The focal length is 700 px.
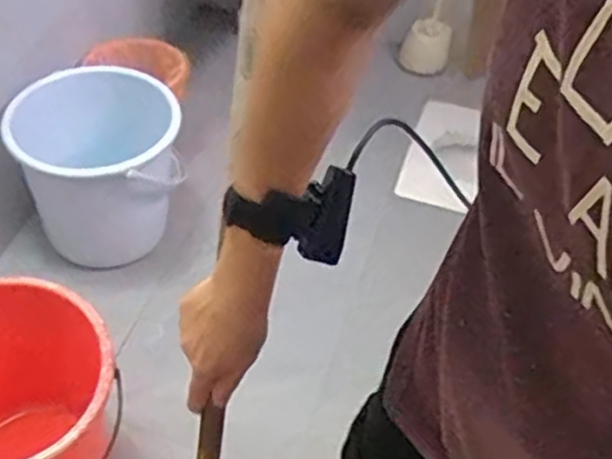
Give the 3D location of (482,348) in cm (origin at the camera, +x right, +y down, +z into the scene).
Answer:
(8.9, 6.3, 37.6)

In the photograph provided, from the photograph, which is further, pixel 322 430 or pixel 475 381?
pixel 322 430

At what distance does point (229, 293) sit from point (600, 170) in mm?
342

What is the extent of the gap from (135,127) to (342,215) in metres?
1.098

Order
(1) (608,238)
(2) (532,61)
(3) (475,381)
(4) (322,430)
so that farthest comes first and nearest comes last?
(4) (322,430), (3) (475,381), (2) (532,61), (1) (608,238)

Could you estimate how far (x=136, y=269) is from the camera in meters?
1.548

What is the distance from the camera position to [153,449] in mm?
1231

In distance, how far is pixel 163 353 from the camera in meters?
1.413

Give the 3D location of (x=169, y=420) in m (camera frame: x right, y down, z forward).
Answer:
(-0.255, 0.358, 1.258)

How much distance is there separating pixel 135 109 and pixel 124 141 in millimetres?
78

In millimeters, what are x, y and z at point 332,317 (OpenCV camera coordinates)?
(49, 181, 1427)

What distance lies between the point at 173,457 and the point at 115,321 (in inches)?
13.39

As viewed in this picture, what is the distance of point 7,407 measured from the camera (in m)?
1.207

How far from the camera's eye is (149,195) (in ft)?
4.974

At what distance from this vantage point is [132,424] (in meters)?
1.230

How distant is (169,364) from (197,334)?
35.49 inches

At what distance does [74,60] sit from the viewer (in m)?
1.789

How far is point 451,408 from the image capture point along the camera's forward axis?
1.333 feet

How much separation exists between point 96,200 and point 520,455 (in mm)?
1223

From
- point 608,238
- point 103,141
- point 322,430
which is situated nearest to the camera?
point 608,238

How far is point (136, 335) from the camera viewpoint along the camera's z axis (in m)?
1.431

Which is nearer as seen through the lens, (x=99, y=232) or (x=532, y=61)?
(x=532, y=61)

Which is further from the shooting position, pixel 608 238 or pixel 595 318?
pixel 595 318
